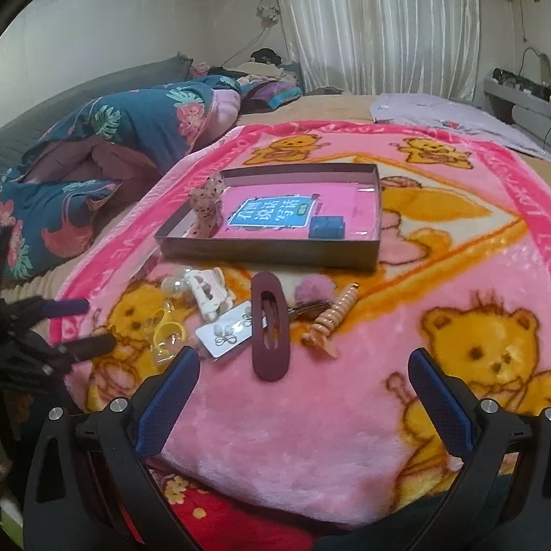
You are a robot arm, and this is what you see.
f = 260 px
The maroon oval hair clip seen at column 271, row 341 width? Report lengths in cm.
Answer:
Roughly 3.2 cm.
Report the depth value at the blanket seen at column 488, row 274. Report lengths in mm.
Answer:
252 mm.
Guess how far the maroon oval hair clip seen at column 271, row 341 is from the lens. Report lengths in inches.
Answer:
About 8.6 in from the camera.
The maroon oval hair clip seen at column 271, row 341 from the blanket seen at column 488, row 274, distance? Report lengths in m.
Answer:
Best guess: 0.256 m.
